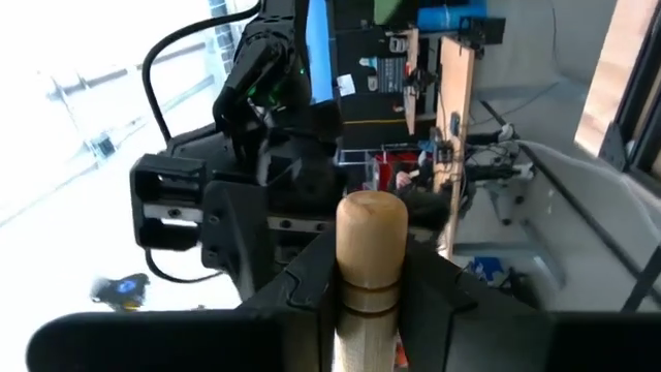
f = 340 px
**Question:** What's the depth of pixel (592, 59) in this frame? No need to be exact.
**Answer:** ~1.8 meters

**Question:** Tell me: pixel (518, 56) or pixel (13, 242), which is nearer the camera?
**Answer:** pixel (13, 242)

**Question:** Estimate the depth separation of pixel (353, 163) relative to pixel (300, 43). No need to be exact.
**Answer:** ~5.0 meters

**Question:** By how much does the camera's distance to pixel (360, 162) exceed its distance to pixel (49, 70)? No need to be exact.
**Answer:** ~3.0 meters

